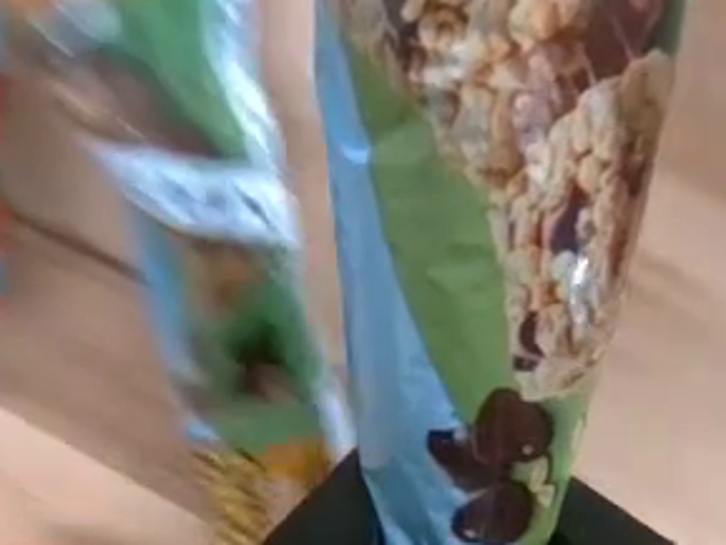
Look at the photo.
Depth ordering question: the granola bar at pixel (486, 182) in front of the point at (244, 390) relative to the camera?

yep

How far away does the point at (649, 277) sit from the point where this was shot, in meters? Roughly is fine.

roughly 0.13 meters

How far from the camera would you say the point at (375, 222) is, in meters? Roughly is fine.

roughly 0.06 meters

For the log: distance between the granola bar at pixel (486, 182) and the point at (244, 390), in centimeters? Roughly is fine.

roughly 8 centimeters

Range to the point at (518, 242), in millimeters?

roughly 60 millimeters

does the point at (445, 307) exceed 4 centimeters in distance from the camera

yep

